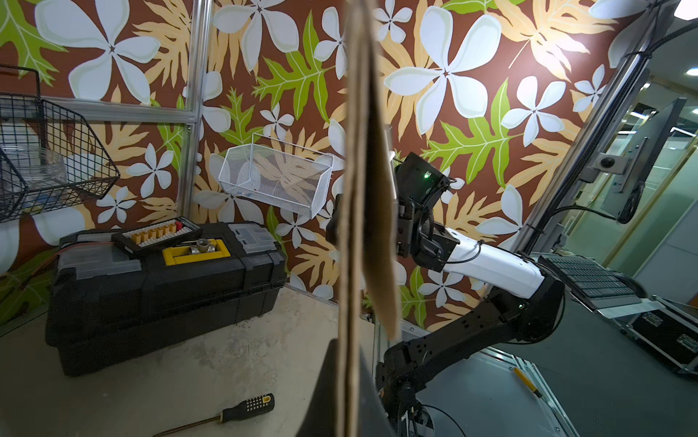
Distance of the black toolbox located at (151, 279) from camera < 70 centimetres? Yes.
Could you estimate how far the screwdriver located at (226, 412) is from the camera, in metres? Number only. 0.440
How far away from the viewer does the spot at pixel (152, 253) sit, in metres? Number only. 0.481
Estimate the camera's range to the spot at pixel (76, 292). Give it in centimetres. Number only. 37.5
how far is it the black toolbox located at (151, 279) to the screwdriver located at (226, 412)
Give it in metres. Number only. 0.261
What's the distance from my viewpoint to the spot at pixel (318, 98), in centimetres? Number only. 67.4
